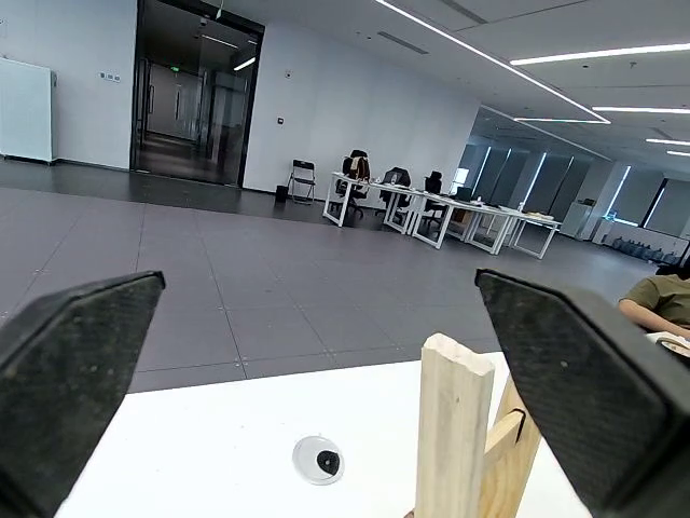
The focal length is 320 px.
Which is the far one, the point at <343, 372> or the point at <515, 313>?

The point at <343, 372>

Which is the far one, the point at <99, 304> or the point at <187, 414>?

The point at <187, 414>

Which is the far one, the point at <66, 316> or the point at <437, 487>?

The point at <437, 487>

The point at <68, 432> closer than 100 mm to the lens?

Yes

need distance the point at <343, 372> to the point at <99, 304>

About 466 mm

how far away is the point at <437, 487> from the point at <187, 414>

About 287 mm

